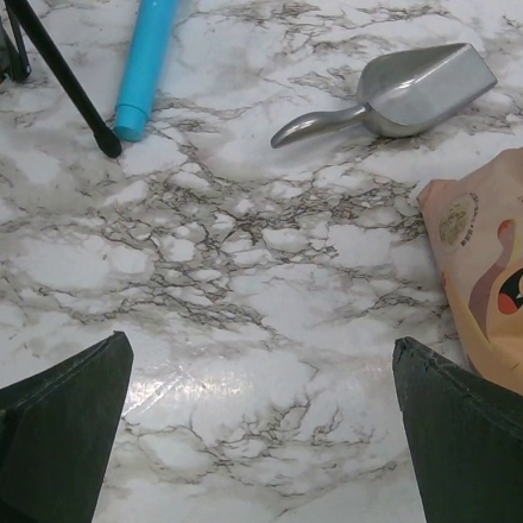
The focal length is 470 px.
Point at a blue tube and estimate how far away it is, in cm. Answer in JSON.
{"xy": [144, 63], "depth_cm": 42.2}
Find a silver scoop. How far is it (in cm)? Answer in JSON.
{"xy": [408, 93], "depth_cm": 44.8}
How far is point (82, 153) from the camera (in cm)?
42.6
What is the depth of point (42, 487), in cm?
9.5
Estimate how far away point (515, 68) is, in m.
0.489
